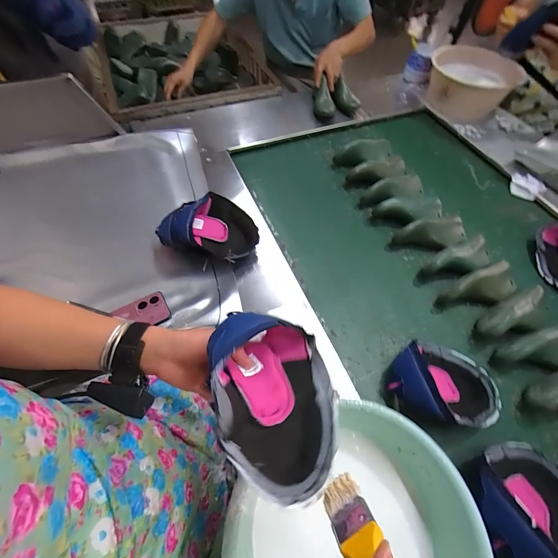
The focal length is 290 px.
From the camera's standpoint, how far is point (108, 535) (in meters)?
0.25

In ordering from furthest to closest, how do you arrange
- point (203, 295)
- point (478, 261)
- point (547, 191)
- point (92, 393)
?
1. point (547, 191)
2. point (478, 261)
3. point (203, 295)
4. point (92, 393)

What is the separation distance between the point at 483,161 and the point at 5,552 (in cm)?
126.2

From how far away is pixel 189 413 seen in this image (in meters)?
0.47

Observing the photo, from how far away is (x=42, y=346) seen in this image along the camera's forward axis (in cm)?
31.5

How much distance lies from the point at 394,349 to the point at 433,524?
28.6 centimetres

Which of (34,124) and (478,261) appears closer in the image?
(478,261)

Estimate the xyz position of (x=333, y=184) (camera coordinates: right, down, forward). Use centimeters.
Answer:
(16.6, -28.7, 87.4)

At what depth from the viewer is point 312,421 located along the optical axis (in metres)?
0.33

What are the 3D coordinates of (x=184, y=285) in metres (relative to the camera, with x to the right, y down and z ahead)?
(-0.206, 0.015, 0.630)

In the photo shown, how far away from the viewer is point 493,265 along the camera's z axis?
668mm

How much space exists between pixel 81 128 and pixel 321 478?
98.5cm

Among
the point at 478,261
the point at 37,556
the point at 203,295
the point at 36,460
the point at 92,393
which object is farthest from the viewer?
the point at 478,261

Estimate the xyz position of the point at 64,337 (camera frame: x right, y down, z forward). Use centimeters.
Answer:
(-23.8, 6.5, 31.9)

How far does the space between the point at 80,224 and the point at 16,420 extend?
704mm

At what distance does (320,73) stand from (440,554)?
1.23m

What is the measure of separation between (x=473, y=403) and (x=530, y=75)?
1186 millimetres

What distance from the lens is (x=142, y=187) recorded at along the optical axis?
0.81m

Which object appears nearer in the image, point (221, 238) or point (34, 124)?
point (221, 238)

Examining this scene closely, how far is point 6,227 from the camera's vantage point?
697mm

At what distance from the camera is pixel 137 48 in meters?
1.34

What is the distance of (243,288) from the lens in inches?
26.35

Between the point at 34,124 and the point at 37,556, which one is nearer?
the point at 37,556
